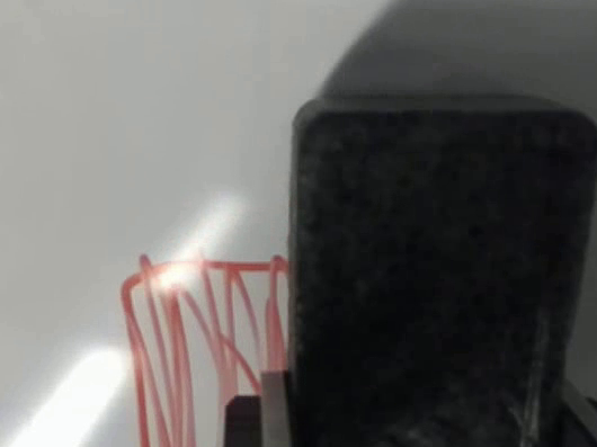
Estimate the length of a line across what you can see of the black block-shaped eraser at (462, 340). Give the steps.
Real span ≈ 5.0 cm
Opposite edges: (290, 318), (563, 354)
Span in the image = √((563 - 290)² + (354 - 318)²) = 275 px
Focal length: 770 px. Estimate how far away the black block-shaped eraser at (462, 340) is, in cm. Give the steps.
Depth = focal length × real span / span in the image = 770 × 5.0 / 275 = 14.0 cm
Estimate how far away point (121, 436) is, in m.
0.194
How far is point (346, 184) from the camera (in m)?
0.130
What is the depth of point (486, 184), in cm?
12.9
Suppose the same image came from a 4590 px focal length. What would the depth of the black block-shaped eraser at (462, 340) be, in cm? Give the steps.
Depth = focal length × real span / span in the image = 4590 × 5.0 / 275 = 83.5 cm
